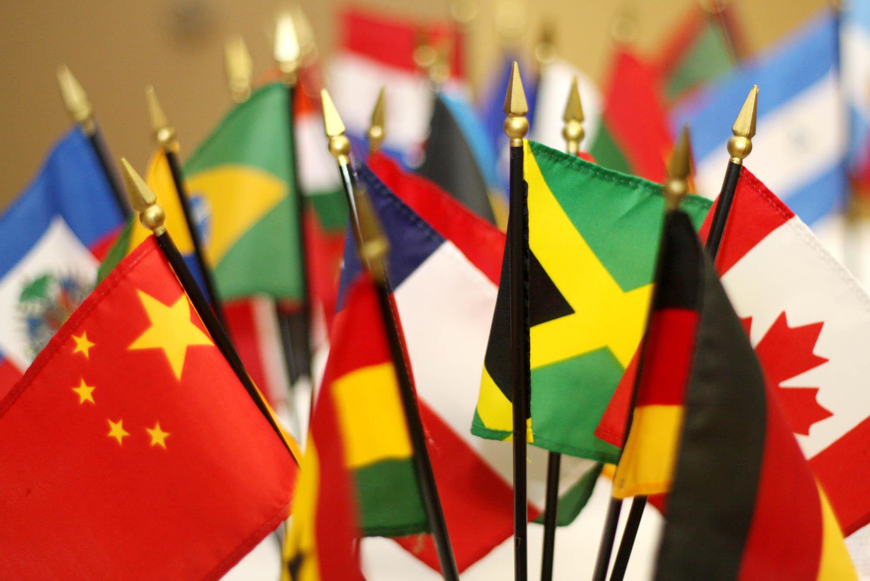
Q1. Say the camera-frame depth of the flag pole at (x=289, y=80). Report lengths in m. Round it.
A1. roughly 0.57 metres

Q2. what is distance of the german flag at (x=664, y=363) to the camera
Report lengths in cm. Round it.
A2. roughly 40 centimetres

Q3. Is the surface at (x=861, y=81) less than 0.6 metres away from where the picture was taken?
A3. nope

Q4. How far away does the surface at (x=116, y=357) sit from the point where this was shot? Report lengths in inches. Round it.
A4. roughly 17 inches

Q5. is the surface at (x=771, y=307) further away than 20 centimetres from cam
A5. yep

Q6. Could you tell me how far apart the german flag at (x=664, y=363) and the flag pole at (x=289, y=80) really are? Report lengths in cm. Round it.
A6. roughly 26 centimetres

